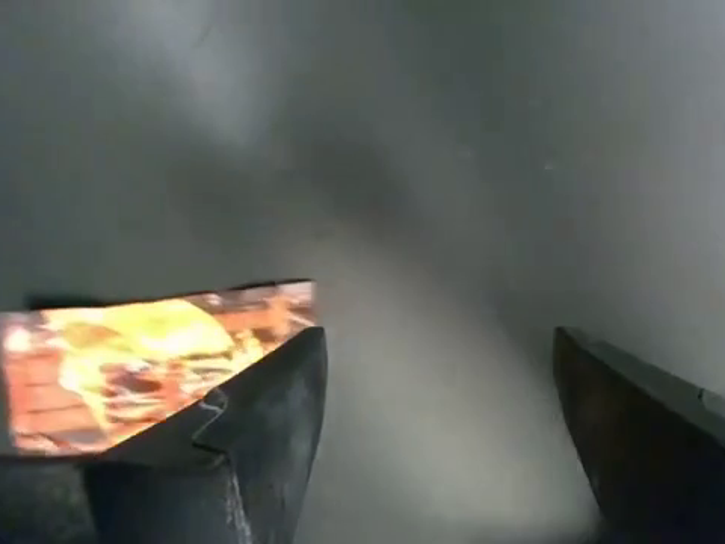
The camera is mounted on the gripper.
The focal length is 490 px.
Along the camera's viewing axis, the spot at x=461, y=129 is 22.1 centimeters out.
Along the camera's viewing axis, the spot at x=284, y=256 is 22.8 centimeters out.
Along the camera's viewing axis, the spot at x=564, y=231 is 24.1 centimeters out.
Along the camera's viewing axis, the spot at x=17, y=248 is 21.3 centimeters out.
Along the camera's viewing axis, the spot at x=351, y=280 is 23.5 centimeters out.
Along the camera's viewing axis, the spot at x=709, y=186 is 24.5 centimeters out.
